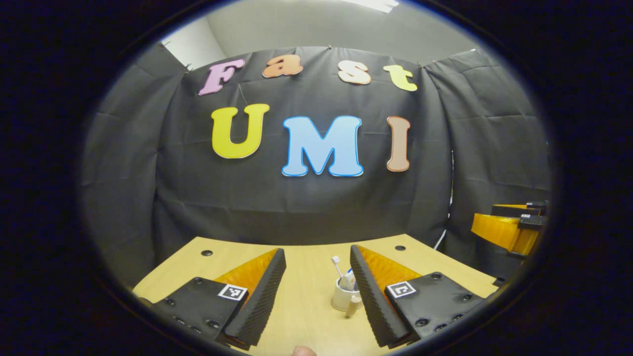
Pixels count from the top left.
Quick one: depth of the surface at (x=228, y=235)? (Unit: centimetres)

It's 68.9 cm away.

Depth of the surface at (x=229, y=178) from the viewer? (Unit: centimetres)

67.8 cm from the camera.

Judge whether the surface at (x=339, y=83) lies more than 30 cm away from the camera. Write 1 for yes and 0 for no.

1

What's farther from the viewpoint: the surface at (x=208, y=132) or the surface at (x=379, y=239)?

My answer is the surface at (x=379, y=239).

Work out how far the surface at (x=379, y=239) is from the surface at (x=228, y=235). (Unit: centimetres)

Somewhere around 80.1 cm.

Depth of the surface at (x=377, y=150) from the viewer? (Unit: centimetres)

Approximately 70.8 cm.

